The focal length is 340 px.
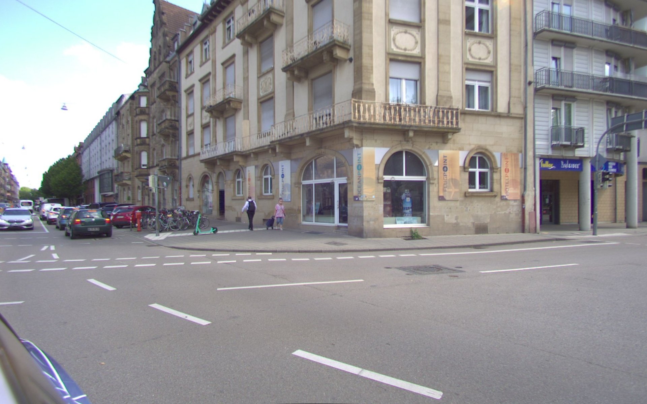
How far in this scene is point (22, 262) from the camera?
10450 mm

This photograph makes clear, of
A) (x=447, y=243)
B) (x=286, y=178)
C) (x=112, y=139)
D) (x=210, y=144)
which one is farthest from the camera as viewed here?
(x=112, y=139)

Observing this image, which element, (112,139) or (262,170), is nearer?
(262,170)

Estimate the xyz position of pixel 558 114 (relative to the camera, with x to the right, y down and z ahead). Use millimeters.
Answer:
(12584, -4415, 17634)

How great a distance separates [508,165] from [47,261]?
18865 mm

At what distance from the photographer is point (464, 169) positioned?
50.8 ft

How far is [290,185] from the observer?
18193 mm

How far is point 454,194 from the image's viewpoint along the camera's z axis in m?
15.3

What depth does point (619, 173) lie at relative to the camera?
63.8ft

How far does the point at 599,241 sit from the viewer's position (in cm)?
1485

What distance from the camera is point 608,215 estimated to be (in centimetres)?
2359

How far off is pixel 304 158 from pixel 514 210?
10.5 meters

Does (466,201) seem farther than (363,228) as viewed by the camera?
Yes

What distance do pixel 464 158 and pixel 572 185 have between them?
1279 centimetres

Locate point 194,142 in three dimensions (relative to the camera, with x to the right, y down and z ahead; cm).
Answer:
(-1082, -498, 2930)

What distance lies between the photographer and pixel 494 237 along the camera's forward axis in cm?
1591

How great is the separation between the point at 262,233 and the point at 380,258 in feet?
28.9

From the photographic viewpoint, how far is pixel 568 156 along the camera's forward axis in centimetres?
1758

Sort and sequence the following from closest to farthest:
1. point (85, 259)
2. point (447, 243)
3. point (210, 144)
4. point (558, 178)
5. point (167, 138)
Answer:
point (85, 259), point (447, 243), point (558, 178), point (210, 144), point (167, 138)

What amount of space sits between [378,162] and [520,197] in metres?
7.63

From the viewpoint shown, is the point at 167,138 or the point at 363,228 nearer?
the point at 363,228

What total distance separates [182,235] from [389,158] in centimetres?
1186

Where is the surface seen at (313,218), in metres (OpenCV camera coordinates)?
(-0.26, 0.89, 17.51)
